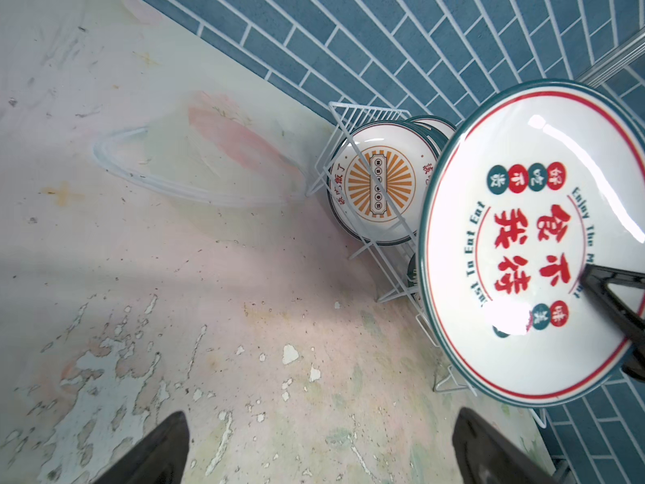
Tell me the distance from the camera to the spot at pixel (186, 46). 16.1 inches
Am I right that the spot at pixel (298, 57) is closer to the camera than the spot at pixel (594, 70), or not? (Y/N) Y
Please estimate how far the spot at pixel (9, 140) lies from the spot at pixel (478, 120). 13.4 inches
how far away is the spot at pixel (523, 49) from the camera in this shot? 23.9 inches
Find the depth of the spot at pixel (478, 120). 6.8 inches
